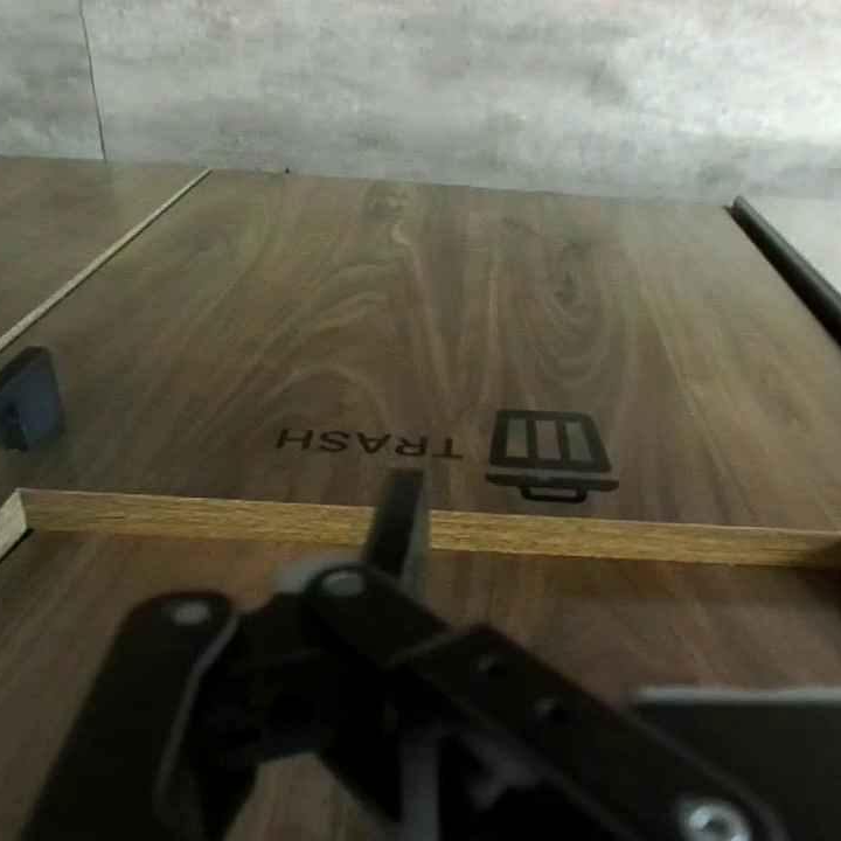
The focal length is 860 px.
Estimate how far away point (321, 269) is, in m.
0.570
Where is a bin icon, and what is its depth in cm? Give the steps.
Position in the image: (548, 442)
Opposite edges: (490, 453), (609, 459)
Apparent size = √((609 - 490)² + (459 - 453)²) = 119 px
True size ≈ 5.4 cm
Distance from the camera = focal length × true size / apparent size = 860 × 5.4 / 119 = 39.0 cm
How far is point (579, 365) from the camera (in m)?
0.472
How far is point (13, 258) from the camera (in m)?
0.550
